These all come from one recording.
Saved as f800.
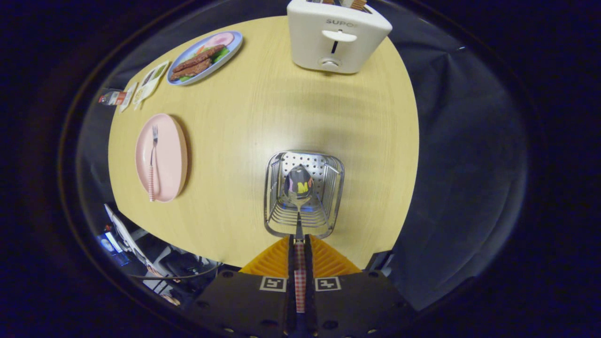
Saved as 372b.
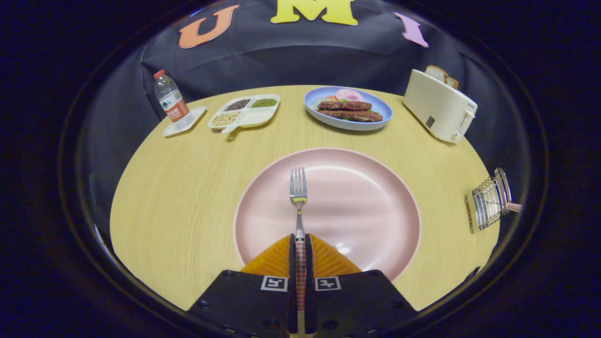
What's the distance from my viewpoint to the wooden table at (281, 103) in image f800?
roughly 23.1 centimetres
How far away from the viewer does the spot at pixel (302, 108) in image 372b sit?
roughly 33.6 centimetres
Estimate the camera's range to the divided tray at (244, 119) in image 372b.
roughly 28.2 centimetres
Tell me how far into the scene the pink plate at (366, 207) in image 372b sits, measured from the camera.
roughly 16.8 centimetres
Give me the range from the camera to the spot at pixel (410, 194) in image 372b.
roughly 14.7 centimetres
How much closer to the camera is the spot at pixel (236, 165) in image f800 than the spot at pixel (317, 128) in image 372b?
3.9 centimetres
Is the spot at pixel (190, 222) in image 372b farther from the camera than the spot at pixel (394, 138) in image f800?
nope
